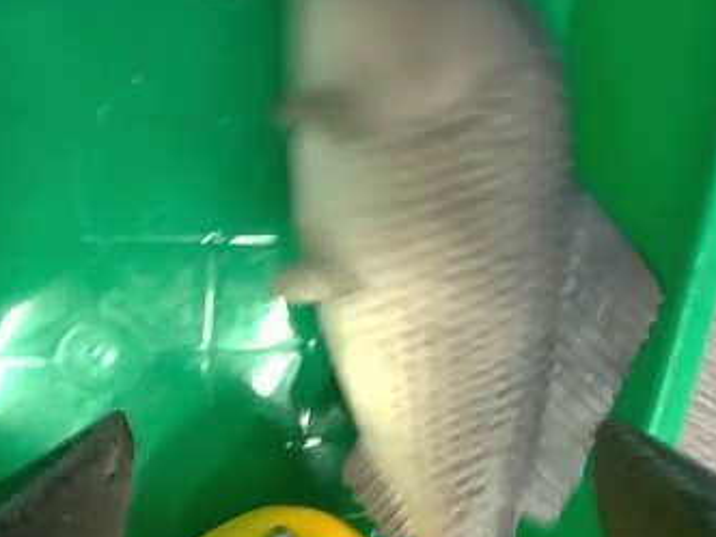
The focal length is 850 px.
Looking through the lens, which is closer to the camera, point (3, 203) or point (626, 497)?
point (626, 497)

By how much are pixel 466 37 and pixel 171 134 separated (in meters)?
0.067

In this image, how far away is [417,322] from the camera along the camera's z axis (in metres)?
0.173

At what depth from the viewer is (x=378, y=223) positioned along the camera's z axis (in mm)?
167

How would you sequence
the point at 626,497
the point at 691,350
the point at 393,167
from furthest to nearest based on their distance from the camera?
1. the point at 691,350
2. the point at 393,167
3. the point at 626,497

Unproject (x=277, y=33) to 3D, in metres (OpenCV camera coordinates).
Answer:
(-0.017, -0.050, 0.186)

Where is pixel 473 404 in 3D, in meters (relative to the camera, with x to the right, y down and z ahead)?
(0.024, 0.029, 0.177)

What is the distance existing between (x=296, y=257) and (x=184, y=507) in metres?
0.072

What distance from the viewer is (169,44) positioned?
0.179m

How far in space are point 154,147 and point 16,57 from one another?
0.031 m

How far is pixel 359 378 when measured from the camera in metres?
0.181

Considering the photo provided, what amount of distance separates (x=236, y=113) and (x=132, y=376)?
6.6cm

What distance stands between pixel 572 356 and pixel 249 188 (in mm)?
82

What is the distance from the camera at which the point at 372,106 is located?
0.162m

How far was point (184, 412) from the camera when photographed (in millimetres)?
208

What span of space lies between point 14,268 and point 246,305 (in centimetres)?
5.2

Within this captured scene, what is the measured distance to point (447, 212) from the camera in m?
0.165

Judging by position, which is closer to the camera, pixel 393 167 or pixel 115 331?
pixel 393 167

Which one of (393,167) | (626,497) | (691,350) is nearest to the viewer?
(626,497)

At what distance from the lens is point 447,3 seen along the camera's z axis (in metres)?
0.160

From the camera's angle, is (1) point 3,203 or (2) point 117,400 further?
(2) point 117,400

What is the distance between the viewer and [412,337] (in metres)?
0.174

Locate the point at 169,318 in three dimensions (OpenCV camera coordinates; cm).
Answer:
(-4.4, 1.2, 19.9)
